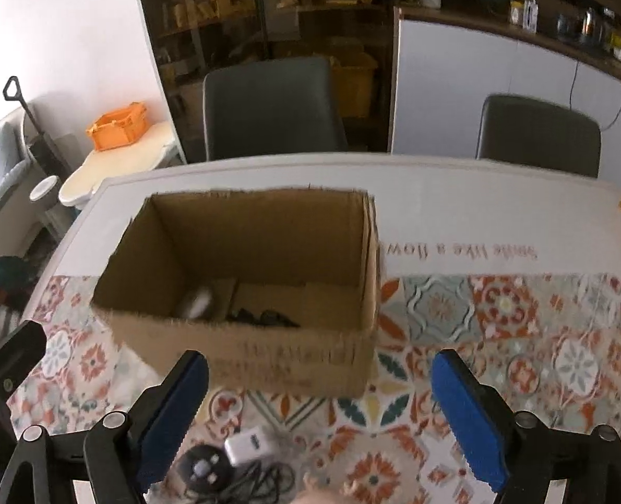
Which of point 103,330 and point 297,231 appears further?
point 103,330

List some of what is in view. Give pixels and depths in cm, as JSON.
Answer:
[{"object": "open cardboard box", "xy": [262, 353], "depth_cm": 22.1}, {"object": "white plug", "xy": [248, 446], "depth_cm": 24.2}, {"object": "black round disc", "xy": [204, 471], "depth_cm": 23.9}]

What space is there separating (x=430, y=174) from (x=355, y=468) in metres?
0.493

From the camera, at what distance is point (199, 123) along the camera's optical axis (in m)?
1.181

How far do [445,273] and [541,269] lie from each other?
0.165m

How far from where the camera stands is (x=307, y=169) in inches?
22.91

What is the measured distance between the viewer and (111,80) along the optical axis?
1265 millimetres

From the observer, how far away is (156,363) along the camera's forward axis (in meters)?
0.286

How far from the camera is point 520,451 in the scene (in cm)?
5.4

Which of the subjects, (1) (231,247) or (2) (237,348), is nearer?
(2) (237,348)

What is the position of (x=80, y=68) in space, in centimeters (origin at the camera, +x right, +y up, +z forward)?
(-123.4, 100.4, 118.1)

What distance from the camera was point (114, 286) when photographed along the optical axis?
25.5cm

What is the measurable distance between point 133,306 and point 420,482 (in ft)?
1.091

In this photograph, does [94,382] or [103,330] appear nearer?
[94,382]

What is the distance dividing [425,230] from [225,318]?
307mm

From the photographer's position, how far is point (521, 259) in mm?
408

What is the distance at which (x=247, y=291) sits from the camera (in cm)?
39.7

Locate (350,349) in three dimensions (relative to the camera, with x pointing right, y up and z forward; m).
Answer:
(0.026, -0.064, 0.203)
